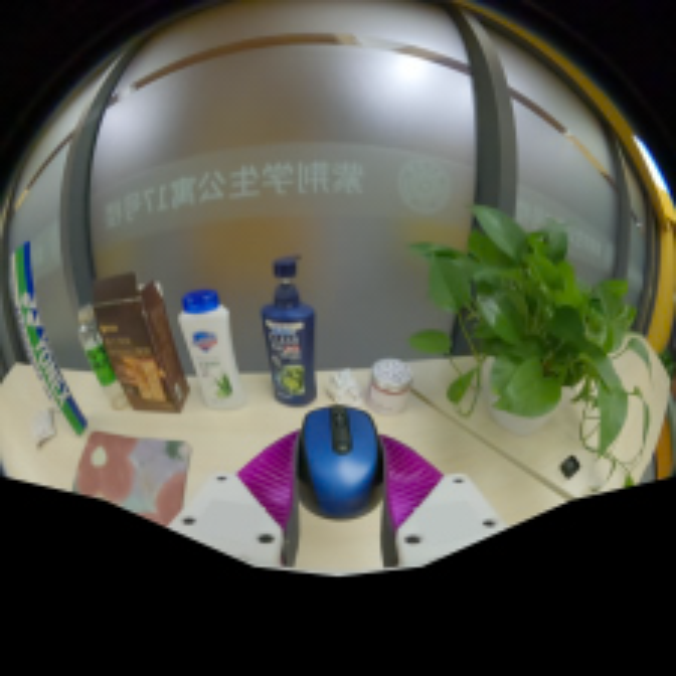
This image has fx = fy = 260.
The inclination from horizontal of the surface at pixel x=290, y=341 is 90 deg.
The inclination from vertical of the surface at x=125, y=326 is 0 deg.
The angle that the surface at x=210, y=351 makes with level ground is 89 deg.
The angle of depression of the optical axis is 31 deg.
